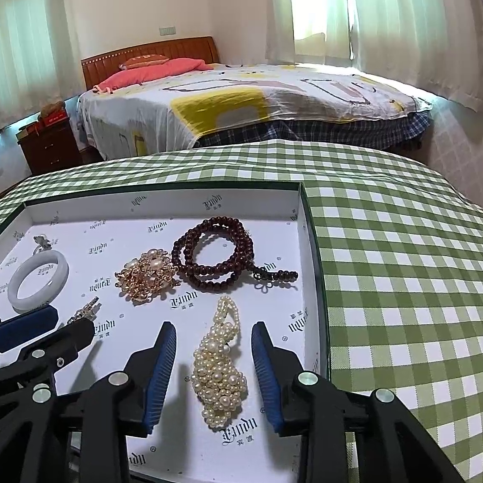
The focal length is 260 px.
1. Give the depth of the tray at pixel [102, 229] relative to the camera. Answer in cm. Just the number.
24.6
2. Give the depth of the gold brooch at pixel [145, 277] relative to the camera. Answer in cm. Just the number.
18.1
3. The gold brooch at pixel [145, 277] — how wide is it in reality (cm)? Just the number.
4.2
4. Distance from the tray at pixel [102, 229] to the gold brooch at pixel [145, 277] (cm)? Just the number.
10.2
